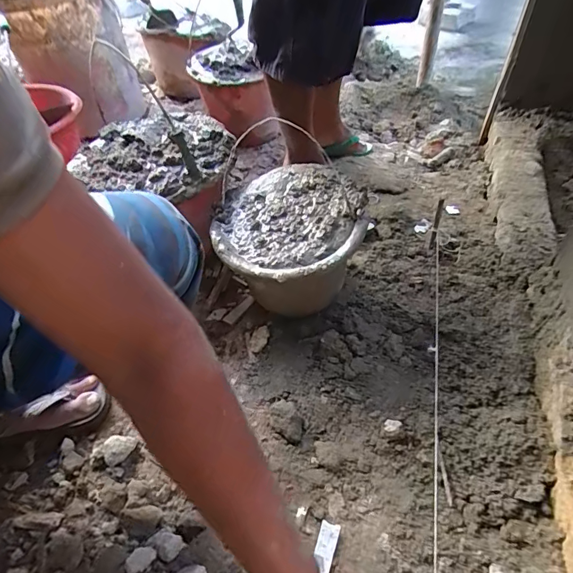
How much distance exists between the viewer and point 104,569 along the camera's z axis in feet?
1.50

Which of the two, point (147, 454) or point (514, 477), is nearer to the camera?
point (514, 477)

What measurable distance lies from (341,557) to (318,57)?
66.0cm

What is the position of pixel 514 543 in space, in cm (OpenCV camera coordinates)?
(25.6, 28.8, 47.6)

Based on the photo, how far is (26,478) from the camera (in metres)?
0.56

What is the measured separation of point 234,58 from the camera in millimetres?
1092

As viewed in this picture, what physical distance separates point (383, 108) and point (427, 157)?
0.36 metres

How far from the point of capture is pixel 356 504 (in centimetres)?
52.9

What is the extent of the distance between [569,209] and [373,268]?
20.71 inches

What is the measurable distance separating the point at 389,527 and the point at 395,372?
21.0 cm

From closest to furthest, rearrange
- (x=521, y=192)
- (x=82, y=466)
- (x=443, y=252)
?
1. (x=82, y=466)
2. (x=443, y=252)
3. (x=521, y=192)

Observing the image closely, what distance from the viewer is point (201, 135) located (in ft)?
2.33

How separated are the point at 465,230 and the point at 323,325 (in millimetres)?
399

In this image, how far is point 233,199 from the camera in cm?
69.4

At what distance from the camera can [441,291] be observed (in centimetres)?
73.6

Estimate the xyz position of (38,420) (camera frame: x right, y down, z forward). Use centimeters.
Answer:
(-34.4, 18.6, 58.8)

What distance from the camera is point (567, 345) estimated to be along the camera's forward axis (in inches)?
20.86

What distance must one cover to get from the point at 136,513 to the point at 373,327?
0.42 metres

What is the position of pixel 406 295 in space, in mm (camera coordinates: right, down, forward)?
(208, 15, 735)

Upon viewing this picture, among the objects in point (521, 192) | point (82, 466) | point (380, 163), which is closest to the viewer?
point (82, 466)

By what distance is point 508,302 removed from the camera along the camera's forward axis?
67.0 centimetres

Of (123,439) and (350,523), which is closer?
(350,523)

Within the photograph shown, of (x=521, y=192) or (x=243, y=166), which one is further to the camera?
(x=243, y=166)
